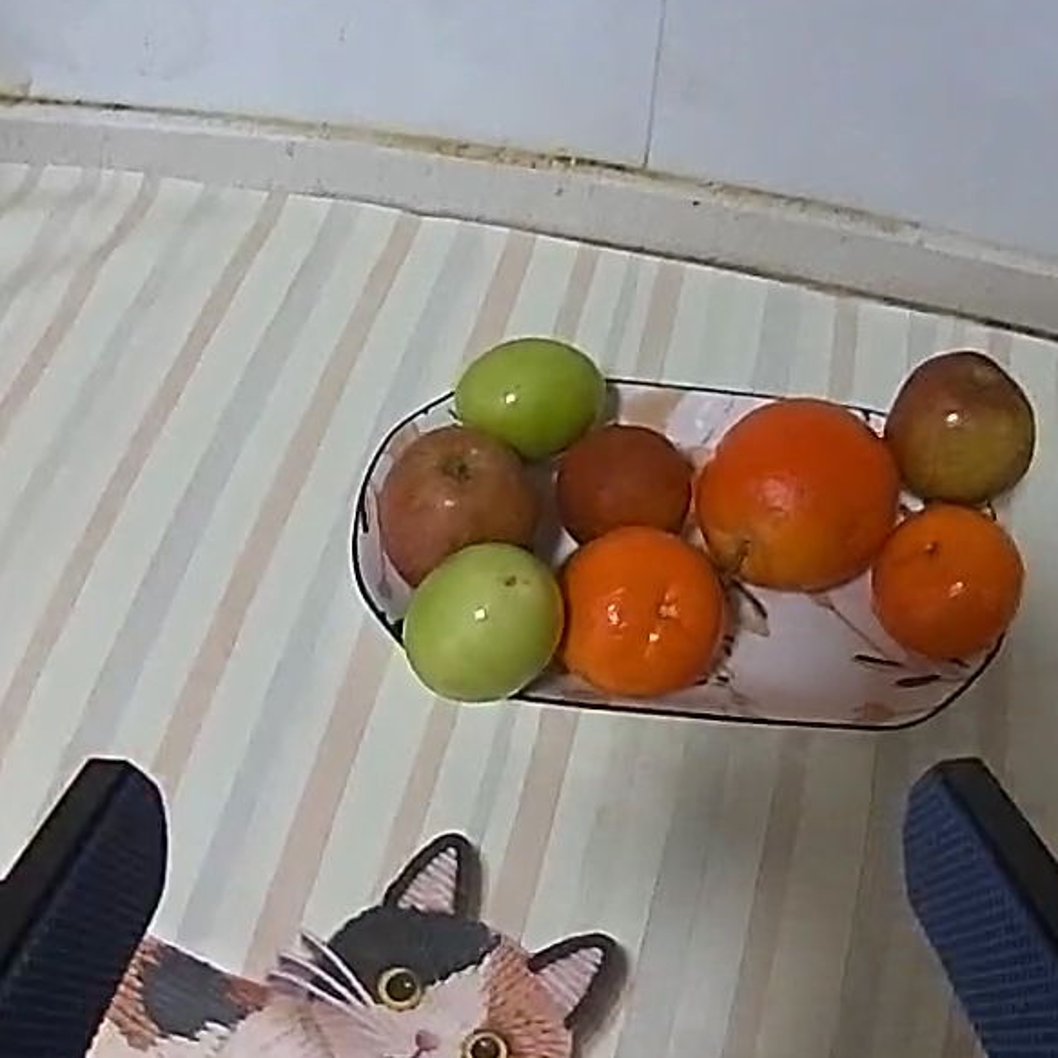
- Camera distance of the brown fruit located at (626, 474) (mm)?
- Around 441 millimeters.
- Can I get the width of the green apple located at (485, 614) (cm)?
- Probably around 6 centimeters.
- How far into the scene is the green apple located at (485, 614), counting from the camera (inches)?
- Roughly 15 inches from the viewpoint.
